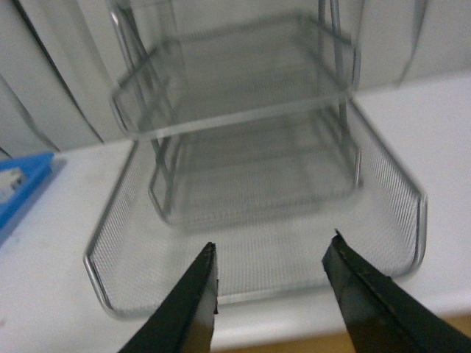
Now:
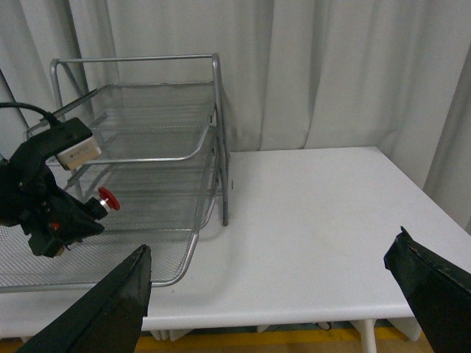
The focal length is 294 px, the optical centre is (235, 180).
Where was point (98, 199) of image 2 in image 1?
moved
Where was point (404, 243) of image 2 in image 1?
on the gripper
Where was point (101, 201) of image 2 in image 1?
moved
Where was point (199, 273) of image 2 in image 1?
hidden
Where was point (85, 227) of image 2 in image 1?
moved
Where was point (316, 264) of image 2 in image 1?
hidden
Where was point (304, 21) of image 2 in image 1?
out of view
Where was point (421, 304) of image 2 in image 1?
on the gripper
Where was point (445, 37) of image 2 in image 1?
out of view
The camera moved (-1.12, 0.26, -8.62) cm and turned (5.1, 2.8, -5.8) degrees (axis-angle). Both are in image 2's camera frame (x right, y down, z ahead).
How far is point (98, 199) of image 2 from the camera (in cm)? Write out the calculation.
Match in image 1: it moved, so can't triangulate
Depth ≈ 35.0 cm
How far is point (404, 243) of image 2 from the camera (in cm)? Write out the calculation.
Match in image 1: it moves with the camera, so can't triangulate
Depth ≈ 9.2 cm
